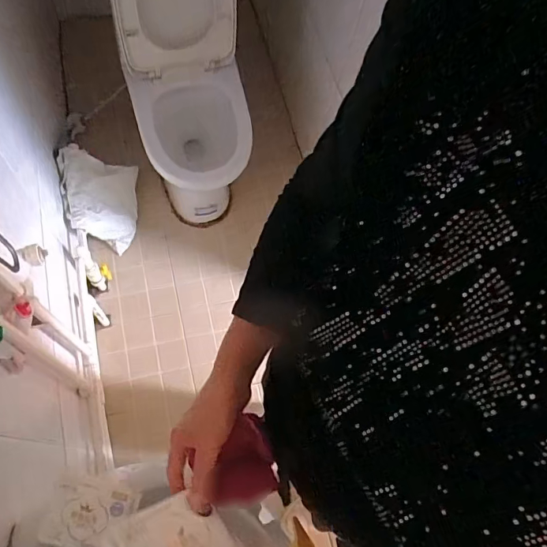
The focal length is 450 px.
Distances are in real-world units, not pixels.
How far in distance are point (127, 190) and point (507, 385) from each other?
1562 mm

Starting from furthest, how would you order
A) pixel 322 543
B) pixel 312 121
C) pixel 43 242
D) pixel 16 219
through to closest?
pixel 312 121 > pixel 43 242 > pixel 16 219 > pixel 322 543

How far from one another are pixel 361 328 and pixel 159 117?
4.717ft

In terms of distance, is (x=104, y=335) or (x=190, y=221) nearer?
(x=104, y=335)

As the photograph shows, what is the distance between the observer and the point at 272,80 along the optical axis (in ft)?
4.951

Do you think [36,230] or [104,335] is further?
[104,335]

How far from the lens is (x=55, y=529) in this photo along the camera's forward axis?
54.1 cm

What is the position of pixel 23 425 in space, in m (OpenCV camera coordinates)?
(-0.497, 0.300, 0.811)

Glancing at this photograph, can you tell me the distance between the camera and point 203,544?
40.8 centimetres

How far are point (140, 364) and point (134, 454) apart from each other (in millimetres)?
286

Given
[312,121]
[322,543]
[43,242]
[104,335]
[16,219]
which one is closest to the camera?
[322,543]

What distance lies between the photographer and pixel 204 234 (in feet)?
5.799

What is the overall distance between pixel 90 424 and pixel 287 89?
4.118 feet

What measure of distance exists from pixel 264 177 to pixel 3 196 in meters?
0.987

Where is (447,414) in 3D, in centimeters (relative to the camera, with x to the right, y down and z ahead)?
(8.9, 7.5, 24.6)

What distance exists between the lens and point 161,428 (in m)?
1.404

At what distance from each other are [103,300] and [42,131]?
565mm

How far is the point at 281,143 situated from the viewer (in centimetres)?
177.6

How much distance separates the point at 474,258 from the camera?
233mm

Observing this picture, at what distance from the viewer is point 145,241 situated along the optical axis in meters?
1.618

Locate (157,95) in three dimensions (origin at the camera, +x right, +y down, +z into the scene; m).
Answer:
(-0.387, -0.582, 1.450)

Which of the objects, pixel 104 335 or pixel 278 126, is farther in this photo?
pixel 278 126

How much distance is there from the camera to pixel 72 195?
4.642 feet
